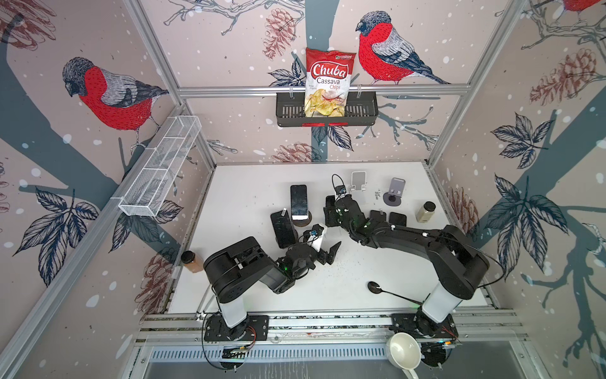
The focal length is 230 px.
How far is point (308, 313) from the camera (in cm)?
78.0
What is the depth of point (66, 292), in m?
0.495
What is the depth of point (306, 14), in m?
0.786
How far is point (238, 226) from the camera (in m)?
0.996
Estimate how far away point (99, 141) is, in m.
0.627
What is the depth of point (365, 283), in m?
0.838
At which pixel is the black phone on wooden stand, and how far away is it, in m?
(299, 193), 0.962 m
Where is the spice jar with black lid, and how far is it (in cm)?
(425, 213), 94.5 cm
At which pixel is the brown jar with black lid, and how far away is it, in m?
(187, 258), 0.800 m
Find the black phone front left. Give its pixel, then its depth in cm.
(284, 231), 89.7 cm
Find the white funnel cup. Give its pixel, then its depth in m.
(403, 351), 0.697 m
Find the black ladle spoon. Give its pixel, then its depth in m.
(374, 287), 0.812 m
